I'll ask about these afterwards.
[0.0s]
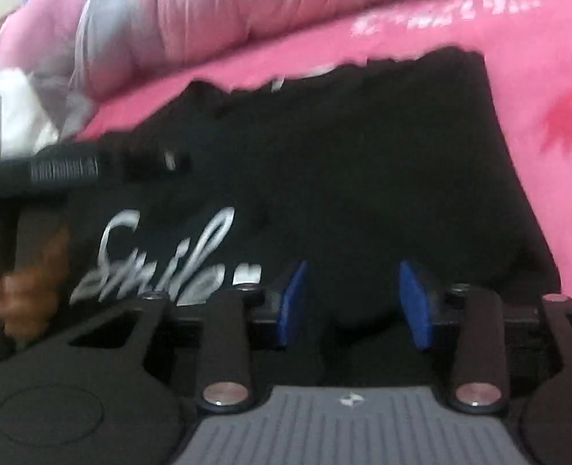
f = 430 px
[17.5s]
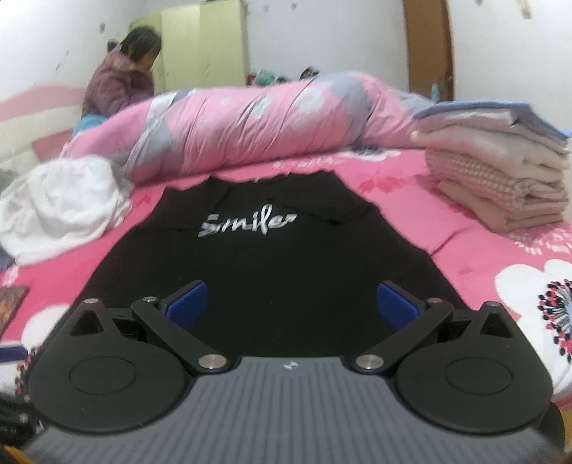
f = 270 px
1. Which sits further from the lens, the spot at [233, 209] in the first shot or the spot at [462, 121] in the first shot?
Looks like the spot at [233, 209] in the first shot.
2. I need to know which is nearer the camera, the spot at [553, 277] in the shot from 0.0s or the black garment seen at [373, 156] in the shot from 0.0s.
I'd say the spot at [553, 277] in the shot from 0.0s.
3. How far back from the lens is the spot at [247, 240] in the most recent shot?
14.9 inches, roughly.
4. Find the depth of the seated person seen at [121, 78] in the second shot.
It's 31.0 inches away.
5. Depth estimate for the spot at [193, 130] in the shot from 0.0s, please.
Roughly 15.0 inches from the viewpoint.
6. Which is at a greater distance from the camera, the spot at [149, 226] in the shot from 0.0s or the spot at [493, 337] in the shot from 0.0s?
That's the spot at [149, 226] in the shot from 0.0s.
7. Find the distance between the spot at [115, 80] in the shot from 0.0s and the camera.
23.2 inches, roughly.
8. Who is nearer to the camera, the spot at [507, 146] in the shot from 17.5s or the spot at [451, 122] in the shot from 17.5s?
The closer one is the spot at [507, 146] in the shot from 17.5s.
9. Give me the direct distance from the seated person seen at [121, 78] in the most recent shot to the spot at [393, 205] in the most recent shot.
I'd say 41.8 inches.
